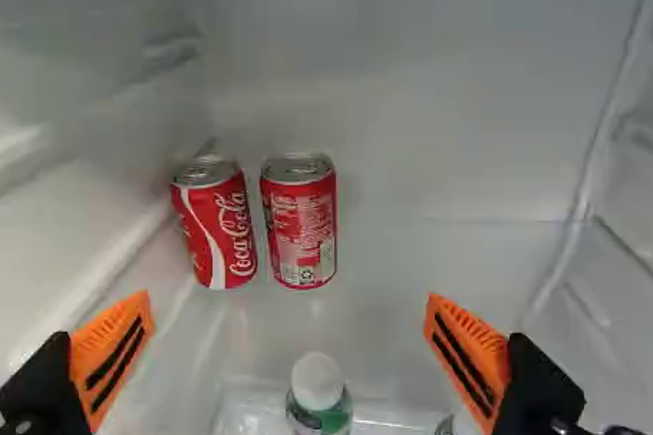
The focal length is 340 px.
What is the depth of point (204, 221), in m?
0.26
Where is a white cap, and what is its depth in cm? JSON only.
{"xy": [317, 385], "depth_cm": 25.9}
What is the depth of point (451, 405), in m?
0.38
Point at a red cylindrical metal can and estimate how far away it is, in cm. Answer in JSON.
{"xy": [297, 181], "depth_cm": 24.2}
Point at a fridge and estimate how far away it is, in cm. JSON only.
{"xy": [498, 45], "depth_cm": 28.1}
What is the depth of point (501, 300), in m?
0.42
